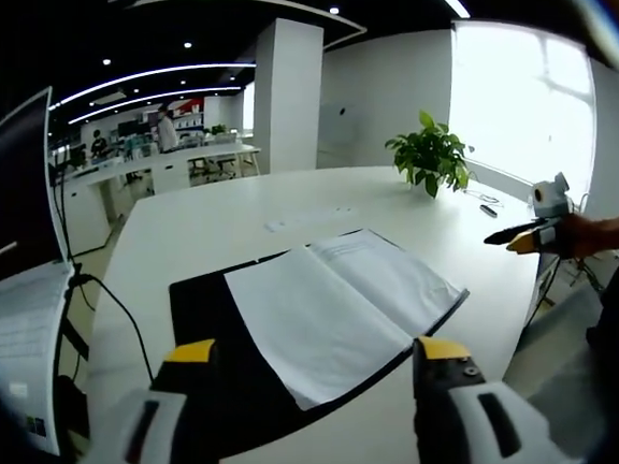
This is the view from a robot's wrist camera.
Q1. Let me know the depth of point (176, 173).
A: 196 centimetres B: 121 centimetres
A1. A

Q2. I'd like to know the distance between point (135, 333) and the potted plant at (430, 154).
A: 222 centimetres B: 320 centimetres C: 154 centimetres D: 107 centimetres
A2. D

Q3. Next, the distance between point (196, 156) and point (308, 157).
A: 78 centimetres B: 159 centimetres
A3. B

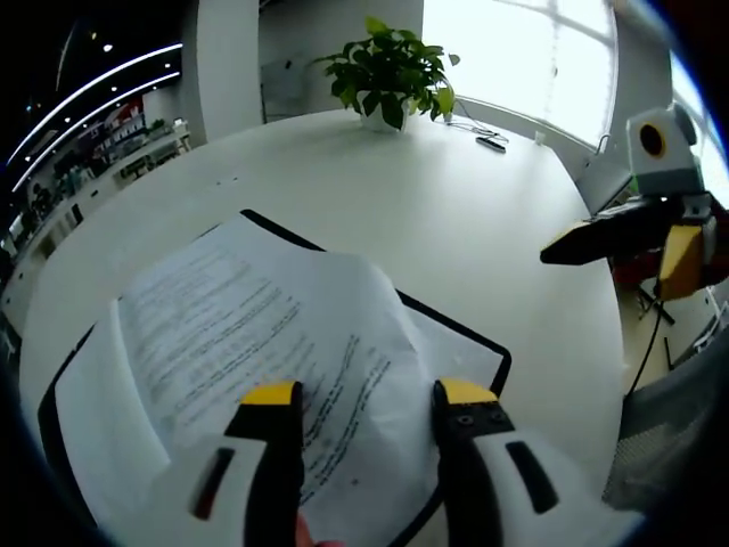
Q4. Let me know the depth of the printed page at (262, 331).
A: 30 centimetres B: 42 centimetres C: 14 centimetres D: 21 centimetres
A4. C

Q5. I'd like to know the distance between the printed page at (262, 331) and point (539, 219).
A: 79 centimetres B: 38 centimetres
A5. B

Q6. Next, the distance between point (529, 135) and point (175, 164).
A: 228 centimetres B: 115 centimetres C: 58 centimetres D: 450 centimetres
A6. A

